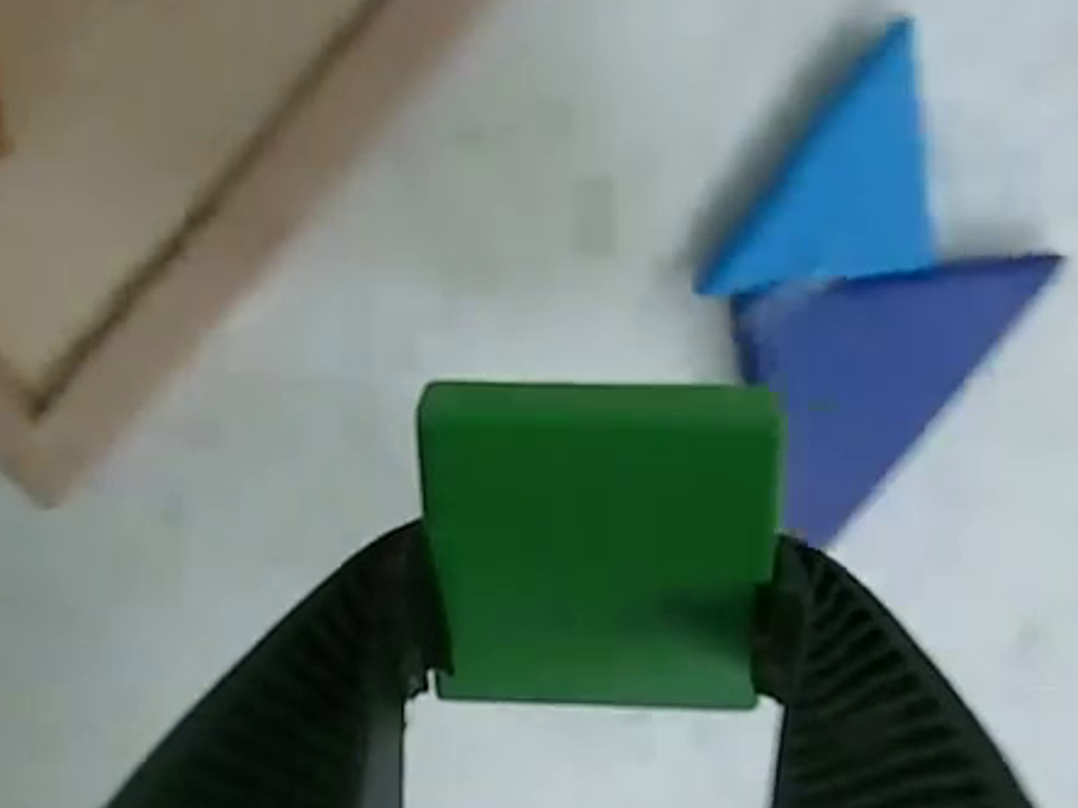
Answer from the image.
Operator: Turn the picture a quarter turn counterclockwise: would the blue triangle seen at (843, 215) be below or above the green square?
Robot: above
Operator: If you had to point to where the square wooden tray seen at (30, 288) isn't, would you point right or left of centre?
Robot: right
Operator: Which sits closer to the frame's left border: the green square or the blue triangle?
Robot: the green square
